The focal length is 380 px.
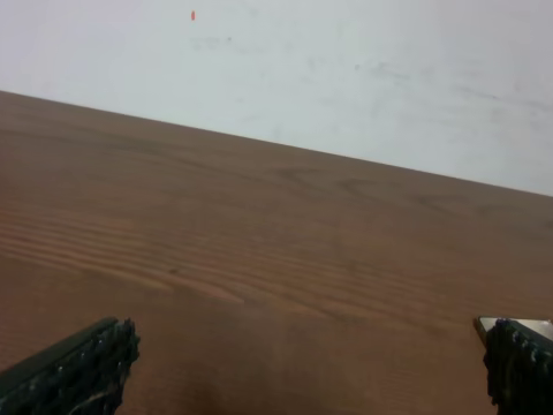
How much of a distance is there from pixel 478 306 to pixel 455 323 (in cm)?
4.3

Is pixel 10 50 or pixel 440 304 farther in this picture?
pixel 10 50

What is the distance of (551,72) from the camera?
50.4 cm

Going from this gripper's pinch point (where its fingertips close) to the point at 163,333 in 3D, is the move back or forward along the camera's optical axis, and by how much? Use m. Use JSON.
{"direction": "forward", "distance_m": 0.195}

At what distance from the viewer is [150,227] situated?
39.7cm

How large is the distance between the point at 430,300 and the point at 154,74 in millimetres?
520

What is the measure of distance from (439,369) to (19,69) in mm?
739

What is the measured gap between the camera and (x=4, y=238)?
14.13 inches

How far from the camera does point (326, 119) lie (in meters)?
0.59

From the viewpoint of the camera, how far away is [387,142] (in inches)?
23.44

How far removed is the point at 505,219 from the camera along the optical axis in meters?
0.51

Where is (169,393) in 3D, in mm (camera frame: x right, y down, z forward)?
(-69, 122, 251)

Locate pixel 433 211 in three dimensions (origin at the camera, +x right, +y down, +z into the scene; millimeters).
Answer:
(218, 6, 500)

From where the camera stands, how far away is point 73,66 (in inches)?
24.56

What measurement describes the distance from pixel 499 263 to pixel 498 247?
0.119ft

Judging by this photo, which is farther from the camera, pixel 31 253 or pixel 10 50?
pixel 10 50

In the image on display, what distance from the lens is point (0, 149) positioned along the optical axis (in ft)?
1.62

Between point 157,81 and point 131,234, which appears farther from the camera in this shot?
point 157,81

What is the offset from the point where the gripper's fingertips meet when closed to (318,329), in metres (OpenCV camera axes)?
(0.027, 0.067, 0.213)

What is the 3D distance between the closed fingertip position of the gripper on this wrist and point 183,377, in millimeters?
199

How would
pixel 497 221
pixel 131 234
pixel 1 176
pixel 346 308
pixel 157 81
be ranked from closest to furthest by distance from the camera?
pixel 346 308 → pixel 131 234 → pixel 1 176 → pixel 497 221 → pixel 157 81

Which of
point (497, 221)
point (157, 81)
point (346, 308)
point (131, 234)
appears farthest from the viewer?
point (157, 81)

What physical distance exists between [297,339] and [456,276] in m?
0.20

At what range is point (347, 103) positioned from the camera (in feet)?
1.89

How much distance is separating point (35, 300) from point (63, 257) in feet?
0.17

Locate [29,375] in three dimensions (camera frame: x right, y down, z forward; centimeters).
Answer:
(-4.3, 2.9, 6.9)

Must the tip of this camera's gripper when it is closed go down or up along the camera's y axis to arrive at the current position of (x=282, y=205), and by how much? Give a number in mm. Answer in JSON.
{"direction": "up", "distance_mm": 36}
